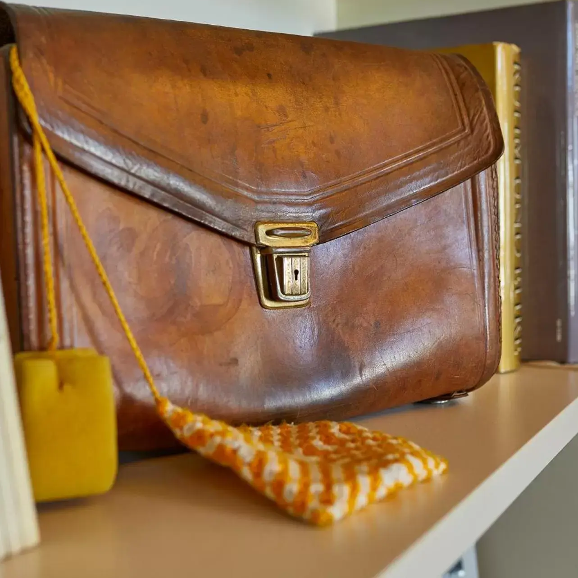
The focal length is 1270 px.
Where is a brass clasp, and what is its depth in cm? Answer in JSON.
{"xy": [283, 262], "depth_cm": 76.9}
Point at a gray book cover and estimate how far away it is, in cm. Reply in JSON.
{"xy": [536, 154], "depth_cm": 109.0}
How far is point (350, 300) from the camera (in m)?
0.83
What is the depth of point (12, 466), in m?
0.60
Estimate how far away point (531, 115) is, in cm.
109.1
